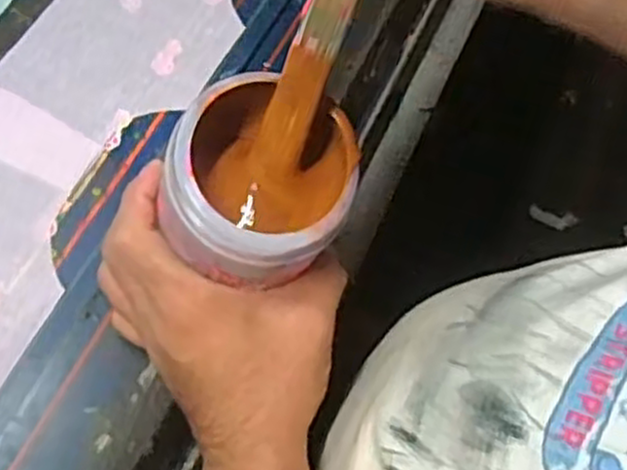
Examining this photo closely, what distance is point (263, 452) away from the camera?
0.380 metres

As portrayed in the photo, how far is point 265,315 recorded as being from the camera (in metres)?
0.393

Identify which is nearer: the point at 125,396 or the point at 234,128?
the point at 234,128

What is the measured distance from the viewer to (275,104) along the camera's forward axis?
0.346 m

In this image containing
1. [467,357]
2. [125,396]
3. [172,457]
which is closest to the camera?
[467,357]

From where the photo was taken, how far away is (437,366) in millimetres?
378

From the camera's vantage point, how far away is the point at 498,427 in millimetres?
329

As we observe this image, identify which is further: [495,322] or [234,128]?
[234,128]

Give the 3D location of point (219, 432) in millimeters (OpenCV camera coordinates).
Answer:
(-48, 98, 389)

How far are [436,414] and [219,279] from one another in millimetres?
120

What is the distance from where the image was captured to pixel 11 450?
1.439 feet

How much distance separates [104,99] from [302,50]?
244 mm

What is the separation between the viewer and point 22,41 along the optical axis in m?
0.532

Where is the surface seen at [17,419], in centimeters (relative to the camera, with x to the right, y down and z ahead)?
(-17.4, 10.8, 44.5)

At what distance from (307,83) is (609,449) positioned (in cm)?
18.6

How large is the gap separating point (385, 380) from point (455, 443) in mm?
82

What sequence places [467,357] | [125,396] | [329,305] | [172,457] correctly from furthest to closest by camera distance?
1. [172,457]
2. [125,396]
3. [329,305]
4. [467,357]

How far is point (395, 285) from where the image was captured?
634 millimetres

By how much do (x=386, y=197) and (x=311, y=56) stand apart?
0.277 metres

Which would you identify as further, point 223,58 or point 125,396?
point 223,58

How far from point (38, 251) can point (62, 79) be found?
0.439ft

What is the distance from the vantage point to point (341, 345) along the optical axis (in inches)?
24.11

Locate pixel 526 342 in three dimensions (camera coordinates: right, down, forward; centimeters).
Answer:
(9.0, 4.5, 34.7)
